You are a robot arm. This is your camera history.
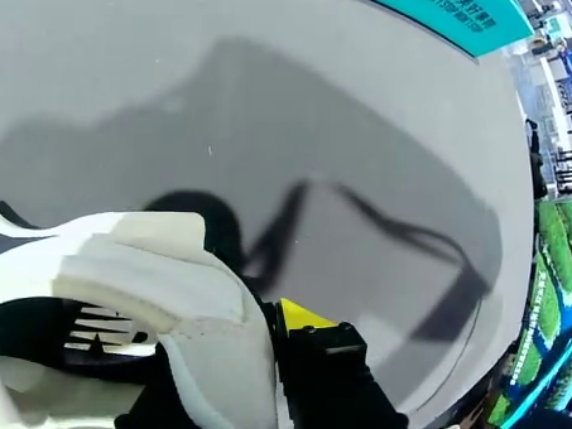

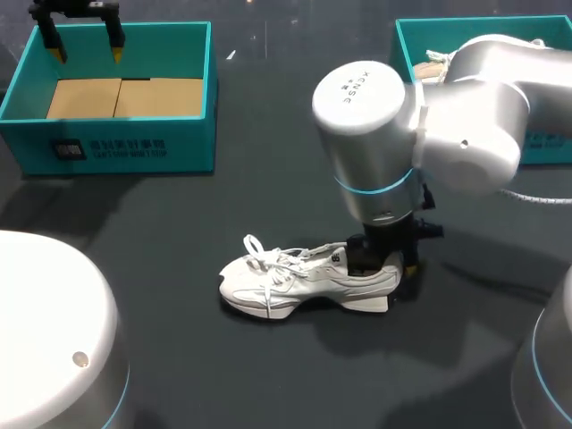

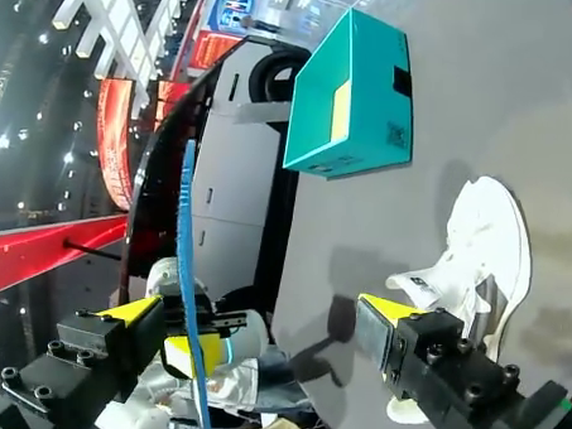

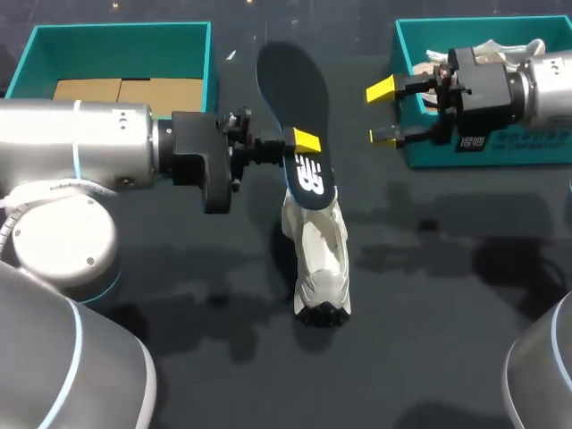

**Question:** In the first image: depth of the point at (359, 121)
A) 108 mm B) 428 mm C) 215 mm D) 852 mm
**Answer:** C

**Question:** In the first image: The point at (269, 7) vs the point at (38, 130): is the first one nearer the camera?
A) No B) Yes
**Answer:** A

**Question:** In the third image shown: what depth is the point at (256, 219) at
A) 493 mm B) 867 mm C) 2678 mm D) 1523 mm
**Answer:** C

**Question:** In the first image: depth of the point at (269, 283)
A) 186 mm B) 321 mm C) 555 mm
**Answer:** A

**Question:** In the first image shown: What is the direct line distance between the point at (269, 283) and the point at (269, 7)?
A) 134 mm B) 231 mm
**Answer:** B

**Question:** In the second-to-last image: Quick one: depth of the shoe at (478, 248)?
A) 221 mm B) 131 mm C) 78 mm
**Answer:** A

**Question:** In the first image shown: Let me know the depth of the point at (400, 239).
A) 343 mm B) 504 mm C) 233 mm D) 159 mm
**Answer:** C

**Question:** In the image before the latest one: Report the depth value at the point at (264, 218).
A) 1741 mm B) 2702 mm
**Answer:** B

